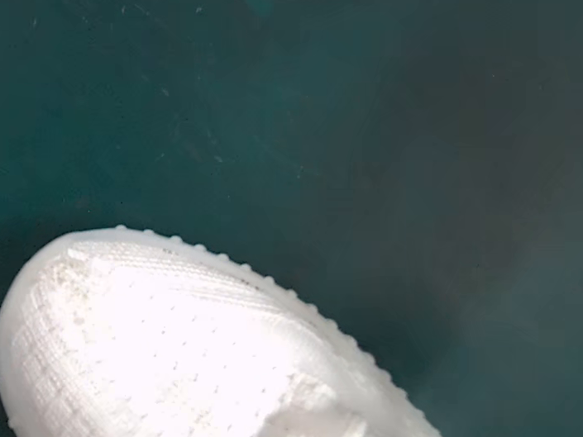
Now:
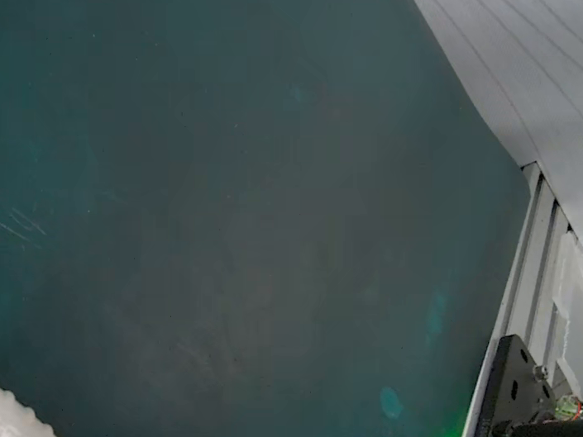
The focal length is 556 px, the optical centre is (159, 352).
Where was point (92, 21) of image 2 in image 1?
out of view
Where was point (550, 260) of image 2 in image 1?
out of view
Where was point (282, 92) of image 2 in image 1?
out of view
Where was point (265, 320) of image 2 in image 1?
out of view
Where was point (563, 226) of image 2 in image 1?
out of view
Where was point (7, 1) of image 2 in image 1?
out of view
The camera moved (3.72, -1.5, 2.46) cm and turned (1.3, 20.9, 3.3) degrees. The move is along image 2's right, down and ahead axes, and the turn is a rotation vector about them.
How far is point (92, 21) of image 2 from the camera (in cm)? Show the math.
In image 1: out of view, so can't triangulate
Estimated depth ≈ 23.5 cm
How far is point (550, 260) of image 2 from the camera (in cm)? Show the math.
In image 1: out of view, so can't triangulate
Estimated depth ≈ 48.9 cm
